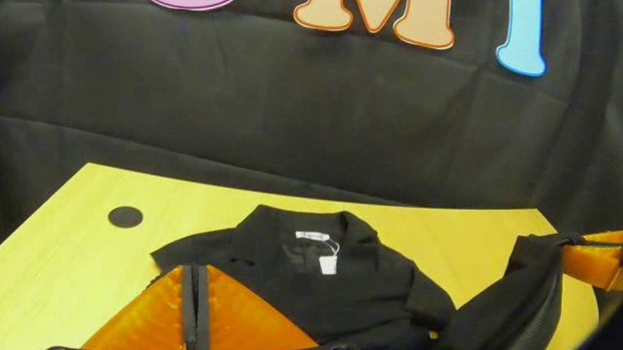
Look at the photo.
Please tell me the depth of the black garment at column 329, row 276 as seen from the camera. approximately 395 millimetres
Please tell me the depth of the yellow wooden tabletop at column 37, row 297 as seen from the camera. approximately 221 millimetres
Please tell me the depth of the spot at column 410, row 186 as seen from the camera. approximately 724 millimetres
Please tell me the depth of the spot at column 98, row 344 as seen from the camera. approximately 70 millimetres
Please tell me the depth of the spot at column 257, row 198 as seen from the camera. approximately 530 millimetres
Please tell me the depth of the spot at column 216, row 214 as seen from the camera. approximately 459 millimetres
